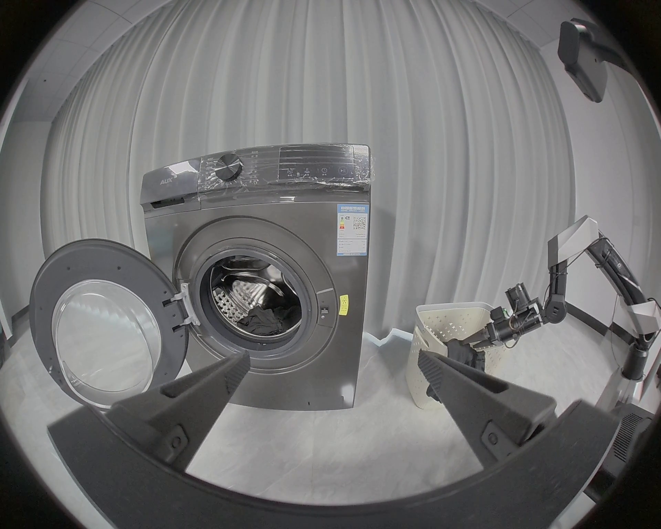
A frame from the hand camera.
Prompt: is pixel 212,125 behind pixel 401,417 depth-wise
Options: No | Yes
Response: Yes

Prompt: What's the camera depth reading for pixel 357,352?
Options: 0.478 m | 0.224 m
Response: 0.478 m

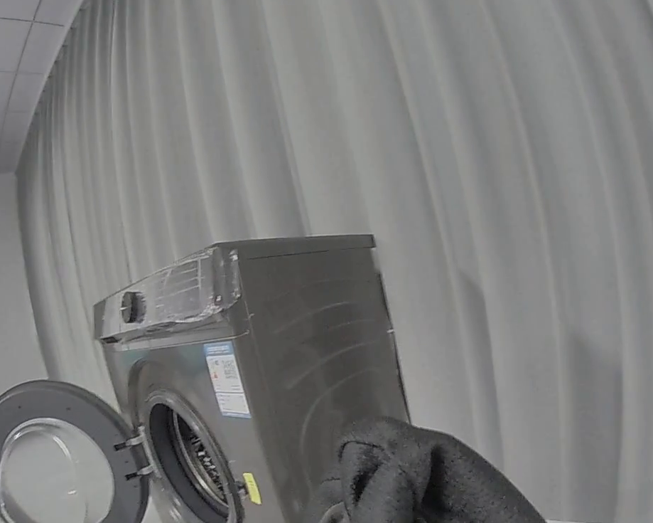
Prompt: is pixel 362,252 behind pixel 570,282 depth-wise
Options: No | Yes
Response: Yes

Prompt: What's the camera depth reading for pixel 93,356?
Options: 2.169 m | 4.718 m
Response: 2.169 m

